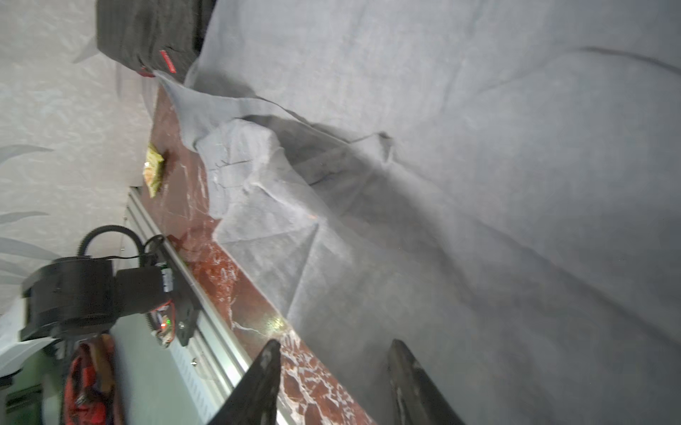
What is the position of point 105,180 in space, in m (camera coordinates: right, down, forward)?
(-0.505, -0.071, 0.535)

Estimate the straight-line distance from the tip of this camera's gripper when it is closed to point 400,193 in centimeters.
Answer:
9.3

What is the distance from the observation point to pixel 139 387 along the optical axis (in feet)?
1.523

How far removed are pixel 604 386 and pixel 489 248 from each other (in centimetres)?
6.2

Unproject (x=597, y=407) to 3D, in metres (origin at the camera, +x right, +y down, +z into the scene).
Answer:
(0.107, 0.073, 0.096)

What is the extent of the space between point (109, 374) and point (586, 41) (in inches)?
33.82

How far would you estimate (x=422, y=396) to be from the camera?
6.5 cm

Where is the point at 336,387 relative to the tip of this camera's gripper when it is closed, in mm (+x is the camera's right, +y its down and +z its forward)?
(5, 78, 94)

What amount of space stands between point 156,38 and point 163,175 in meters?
0.215

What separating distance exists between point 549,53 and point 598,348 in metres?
0.124

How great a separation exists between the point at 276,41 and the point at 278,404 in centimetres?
33.3

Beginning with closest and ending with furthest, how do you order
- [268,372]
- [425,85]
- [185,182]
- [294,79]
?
[268,372]
[425,85]
[294,79]
[185,182]

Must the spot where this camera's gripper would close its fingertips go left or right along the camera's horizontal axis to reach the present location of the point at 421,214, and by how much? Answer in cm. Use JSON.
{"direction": "right", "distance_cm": 5.4}

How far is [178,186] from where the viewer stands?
15.47 inches

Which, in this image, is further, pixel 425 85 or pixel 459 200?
pixel 425 85

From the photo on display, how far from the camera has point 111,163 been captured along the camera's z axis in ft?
1.744

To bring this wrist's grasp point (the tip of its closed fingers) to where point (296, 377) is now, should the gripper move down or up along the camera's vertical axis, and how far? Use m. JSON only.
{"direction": "down", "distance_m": 0.087}

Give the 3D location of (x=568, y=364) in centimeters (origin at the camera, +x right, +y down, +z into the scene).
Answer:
(10.1, 6.0, 10.2)

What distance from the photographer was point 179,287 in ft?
1.167

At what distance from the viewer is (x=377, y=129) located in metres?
0.165

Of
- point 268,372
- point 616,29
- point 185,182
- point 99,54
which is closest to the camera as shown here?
point 268,372

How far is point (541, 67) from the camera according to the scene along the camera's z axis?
113 millimetres

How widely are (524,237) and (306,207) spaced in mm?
104

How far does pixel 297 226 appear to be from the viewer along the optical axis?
0.407ft

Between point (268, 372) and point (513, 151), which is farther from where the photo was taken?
point (513, 151)

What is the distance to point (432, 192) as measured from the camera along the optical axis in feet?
0.441
